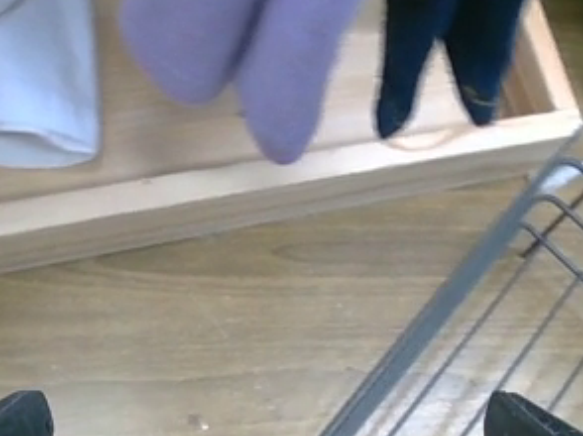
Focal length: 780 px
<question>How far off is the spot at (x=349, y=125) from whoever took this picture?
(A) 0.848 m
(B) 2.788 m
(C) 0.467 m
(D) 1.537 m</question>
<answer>(C) 0.467 m</answer>
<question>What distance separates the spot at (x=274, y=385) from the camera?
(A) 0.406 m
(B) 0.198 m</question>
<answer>(A) 0.406 m</answer>
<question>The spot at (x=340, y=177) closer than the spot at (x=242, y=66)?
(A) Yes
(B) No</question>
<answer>(B) No</answer>
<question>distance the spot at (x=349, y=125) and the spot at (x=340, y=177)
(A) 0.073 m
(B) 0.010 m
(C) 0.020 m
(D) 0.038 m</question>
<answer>(A) 0.073 m</answer>
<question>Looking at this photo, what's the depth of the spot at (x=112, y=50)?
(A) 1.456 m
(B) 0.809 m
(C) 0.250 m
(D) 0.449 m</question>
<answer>(D) 0.449 m</answer>
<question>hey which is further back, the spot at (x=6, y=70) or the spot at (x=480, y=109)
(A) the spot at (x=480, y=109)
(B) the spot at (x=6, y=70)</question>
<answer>(B) the spot at (x=6, y=70)</answer>
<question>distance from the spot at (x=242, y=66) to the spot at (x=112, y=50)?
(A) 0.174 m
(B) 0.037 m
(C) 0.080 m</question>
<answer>(A) 0.174 m</answer>
